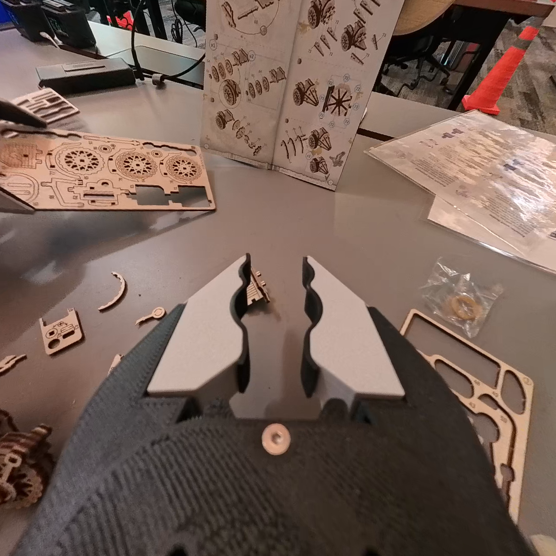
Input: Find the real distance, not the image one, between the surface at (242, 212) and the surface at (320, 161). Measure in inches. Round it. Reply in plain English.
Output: The 3D distance between the surface at (242, 212) and the surface at (320, 161) comes to 4 in.
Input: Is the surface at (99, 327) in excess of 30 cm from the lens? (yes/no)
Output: no
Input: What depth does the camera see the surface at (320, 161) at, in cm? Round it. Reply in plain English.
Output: The z-distance from the camera to the surface at (320, 161) is 27 cm.
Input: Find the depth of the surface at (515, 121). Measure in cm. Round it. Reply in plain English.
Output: From where the picture was taken, the surface at (515, 121) is about 209 cm away.
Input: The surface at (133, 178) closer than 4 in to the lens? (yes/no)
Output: no
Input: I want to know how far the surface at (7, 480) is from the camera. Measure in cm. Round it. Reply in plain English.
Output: In this image, the depth of the surface at (7, 480) is roughly 11 cm.
